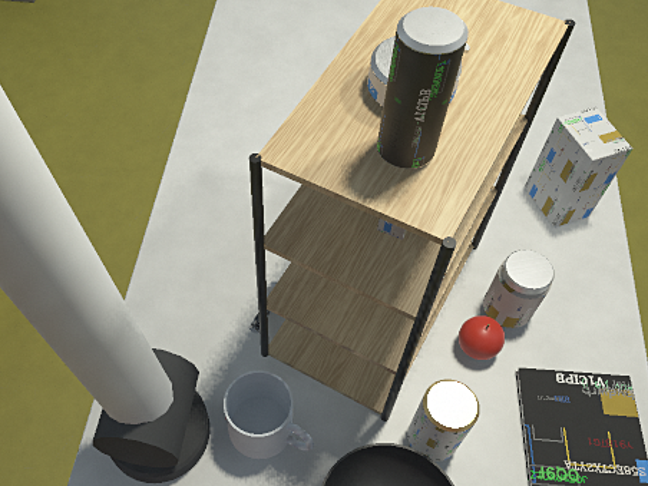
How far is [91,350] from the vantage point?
1.920 ft

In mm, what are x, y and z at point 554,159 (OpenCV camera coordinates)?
(346, -124, 1054)

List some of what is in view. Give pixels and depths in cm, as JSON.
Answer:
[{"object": "jar", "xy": [518, 288], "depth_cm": 91.2}, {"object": "can", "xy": [420, 85], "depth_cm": 52.6}, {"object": "book", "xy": [587, 459], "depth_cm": 87.4}]

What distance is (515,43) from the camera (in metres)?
0.714

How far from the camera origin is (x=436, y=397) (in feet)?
2.604

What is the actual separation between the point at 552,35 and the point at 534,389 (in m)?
0.463

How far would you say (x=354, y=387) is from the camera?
0.915m

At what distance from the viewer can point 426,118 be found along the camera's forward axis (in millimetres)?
554

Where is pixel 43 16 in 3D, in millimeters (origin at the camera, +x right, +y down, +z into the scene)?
(-1119, -901, 2593)

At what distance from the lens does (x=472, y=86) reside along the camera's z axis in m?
0.675

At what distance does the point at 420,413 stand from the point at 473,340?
0.163m

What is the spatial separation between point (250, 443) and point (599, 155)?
0.627 metres

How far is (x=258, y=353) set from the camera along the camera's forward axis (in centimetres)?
94.5

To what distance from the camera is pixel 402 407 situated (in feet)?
2.991
